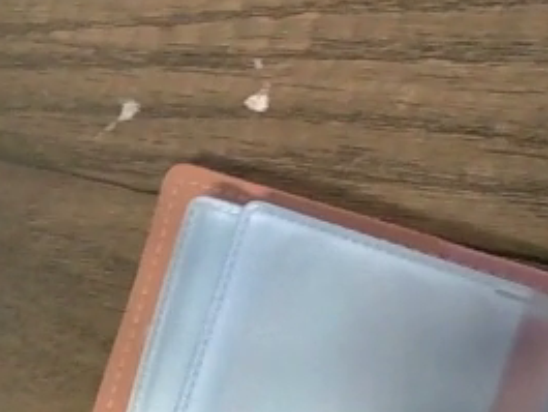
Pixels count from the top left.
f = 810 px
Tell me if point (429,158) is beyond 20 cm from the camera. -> nope
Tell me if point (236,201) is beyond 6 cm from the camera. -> yep
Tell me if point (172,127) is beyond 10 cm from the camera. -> yep
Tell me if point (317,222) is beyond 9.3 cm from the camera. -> yep
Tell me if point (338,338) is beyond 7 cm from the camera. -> yep
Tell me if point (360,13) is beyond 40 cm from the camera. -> nope
